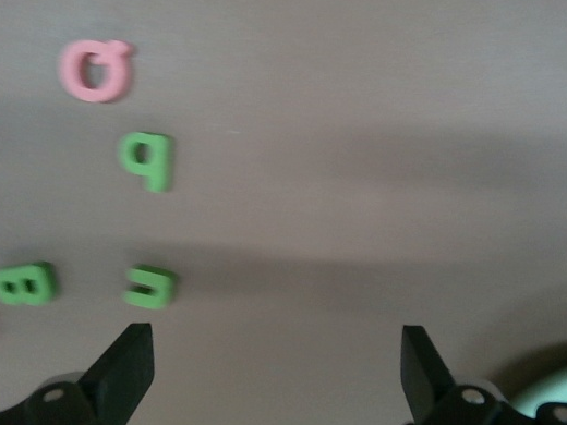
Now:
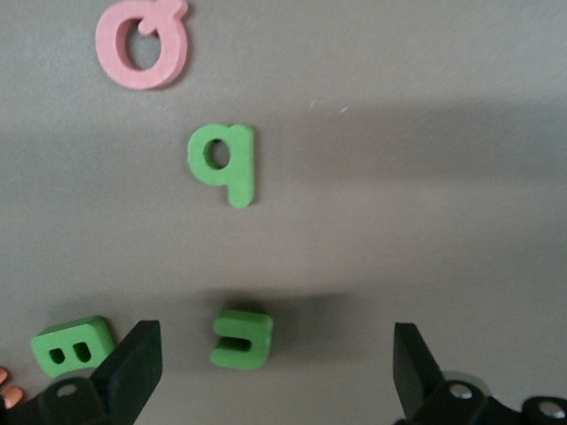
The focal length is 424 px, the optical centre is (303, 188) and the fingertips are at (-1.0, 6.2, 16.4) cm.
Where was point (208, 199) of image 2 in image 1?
[132, 184]
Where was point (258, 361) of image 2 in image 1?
[163, 303]
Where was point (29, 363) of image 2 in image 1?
out of view
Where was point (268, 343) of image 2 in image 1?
[172, 290]
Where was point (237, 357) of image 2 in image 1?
[144, 299]
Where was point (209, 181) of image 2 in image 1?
[134, 171]
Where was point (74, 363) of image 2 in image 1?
[24, 295]
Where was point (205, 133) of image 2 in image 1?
[133, 138]
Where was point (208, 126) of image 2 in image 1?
[136, 133]
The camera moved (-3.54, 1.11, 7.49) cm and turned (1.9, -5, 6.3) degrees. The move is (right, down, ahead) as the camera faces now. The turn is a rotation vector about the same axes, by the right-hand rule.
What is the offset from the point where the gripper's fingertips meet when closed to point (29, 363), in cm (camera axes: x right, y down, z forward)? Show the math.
In image 1: out of view, so can't triangulate
Depth by eye ≈ 19.3 cm
Right of the camera ≈ -12.6 cm
Down from the camera ≈ 8.1 cm
Offset = (right, down, depth) − fingertips = (-12.6, 8.1, 19.3) − (-1.0, 6.2, 16.4) = (-11.6, 1.9, 2.9) cm
Is that point where the fingertips would close? no
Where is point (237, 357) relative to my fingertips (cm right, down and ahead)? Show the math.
In image 1: (144, 299)
Lens distortion: small
Corrected for the turn = (144, 299) rotated by (-1.9, 5, -6.3) degrees = (197, 325)
Shift in x = 197 − 237 = -40 px
Pixels from centre = 197 − 303 = -106 px
Depth = (focal length × move right − pixels from centre × move ahead) / shift = (424 × (-3.54) − (-106) × 7.49) / (-40) = (-1500.96 − (-793.94)) / (-40) = -707.02 / (-40) = 17.7 cm
Right of the camera = (x − centre x) × depth / focal length = (237 − 303) × 17.7 / 424 = -2.8 cm
Down from the camera = (y − centre y) × depth / focal length = (357 − 188) × 17.7 / 424 = 7.1 cm
Offset = (right, down, depth) − fingertips = (-2.8, 7.1, 17.7) − (-1.0, 6.2, 16.4) = (-1.8, 0.9, 1.3) cm
Is that point where the fingertips would close? maybe
